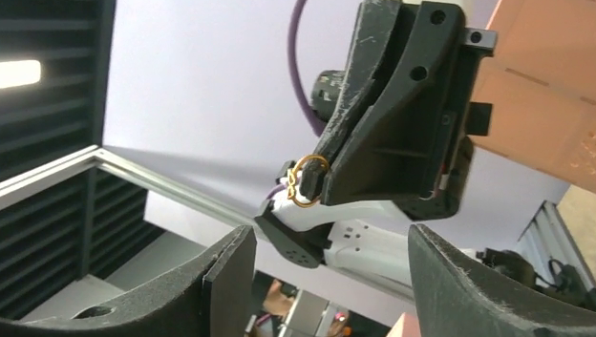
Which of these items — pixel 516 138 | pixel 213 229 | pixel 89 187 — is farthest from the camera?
pixel 89 187

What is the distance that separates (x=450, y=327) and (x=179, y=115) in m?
0.88

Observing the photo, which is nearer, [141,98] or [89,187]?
[141,98]

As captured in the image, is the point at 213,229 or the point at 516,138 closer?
the point at 516,138

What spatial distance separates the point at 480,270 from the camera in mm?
94

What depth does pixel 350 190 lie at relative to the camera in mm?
179

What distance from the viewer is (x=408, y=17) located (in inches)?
8.42

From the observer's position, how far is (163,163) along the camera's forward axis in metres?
0.97

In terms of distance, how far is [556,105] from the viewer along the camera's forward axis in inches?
15.26

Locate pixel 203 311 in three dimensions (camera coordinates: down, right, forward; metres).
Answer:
(0.031, -0.020, 0.090)

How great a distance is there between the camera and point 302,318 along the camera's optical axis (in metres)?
1.25

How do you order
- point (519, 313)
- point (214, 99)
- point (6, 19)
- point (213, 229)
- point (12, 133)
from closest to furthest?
1. point (519, 313)
2. point (214, 99)
3. point (213, 229)
4. point (6, 19)
5. point (12, 133)

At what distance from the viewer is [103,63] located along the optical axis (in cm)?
287.2

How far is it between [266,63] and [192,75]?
166 millimetres

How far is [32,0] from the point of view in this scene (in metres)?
2.38

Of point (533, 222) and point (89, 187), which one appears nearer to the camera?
point (533, 222)

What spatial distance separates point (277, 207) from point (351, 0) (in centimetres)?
40.7

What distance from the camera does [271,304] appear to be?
1.31m

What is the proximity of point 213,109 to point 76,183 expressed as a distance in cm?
276.5

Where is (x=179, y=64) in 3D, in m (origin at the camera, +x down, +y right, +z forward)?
(-0.207, -0.235, 0.864)

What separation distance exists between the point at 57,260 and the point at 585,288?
11.819 feet

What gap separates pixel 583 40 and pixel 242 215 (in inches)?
28.94

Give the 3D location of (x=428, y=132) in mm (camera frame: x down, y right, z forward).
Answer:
(-19, 69, 214)
